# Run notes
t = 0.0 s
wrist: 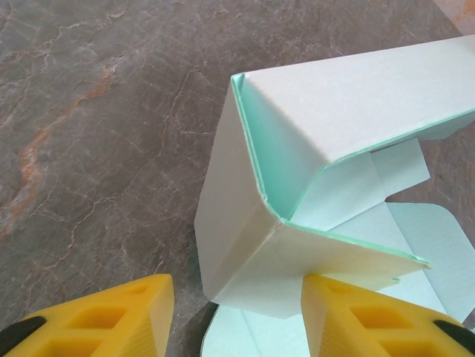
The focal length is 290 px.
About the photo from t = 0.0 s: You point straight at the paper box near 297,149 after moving 1.4 cm to the right and 4.8 cm up.
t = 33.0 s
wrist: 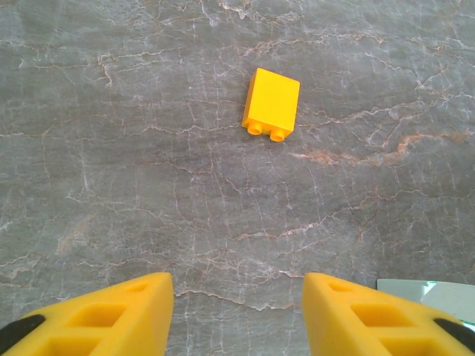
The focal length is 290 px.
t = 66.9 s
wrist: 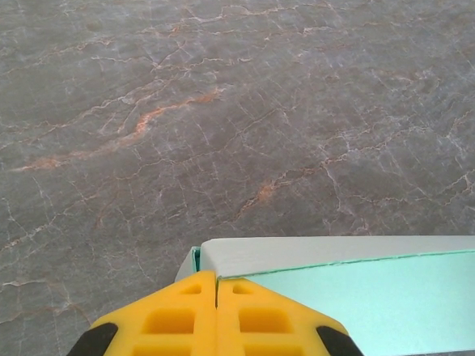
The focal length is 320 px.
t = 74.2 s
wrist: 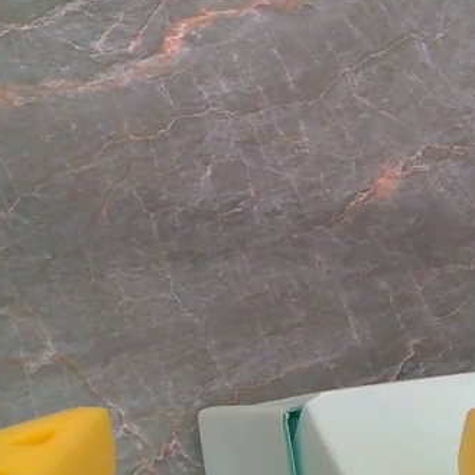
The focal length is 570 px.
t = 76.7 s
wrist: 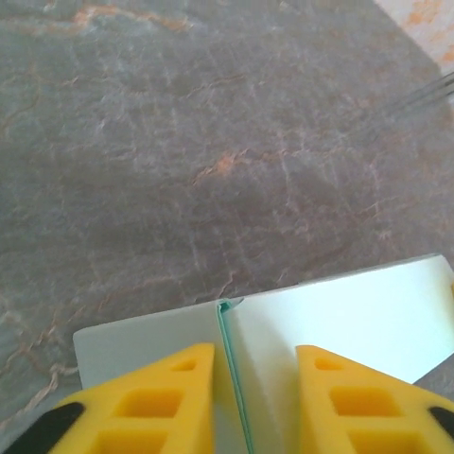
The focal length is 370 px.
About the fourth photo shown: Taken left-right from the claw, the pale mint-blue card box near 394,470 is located 2.0 cm to the right.
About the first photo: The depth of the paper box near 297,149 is 7.0 cm.
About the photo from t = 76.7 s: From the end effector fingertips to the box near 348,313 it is 3.9 cm.
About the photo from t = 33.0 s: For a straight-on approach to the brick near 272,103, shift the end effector 2.2 cm to the right and 3.3 cm up.
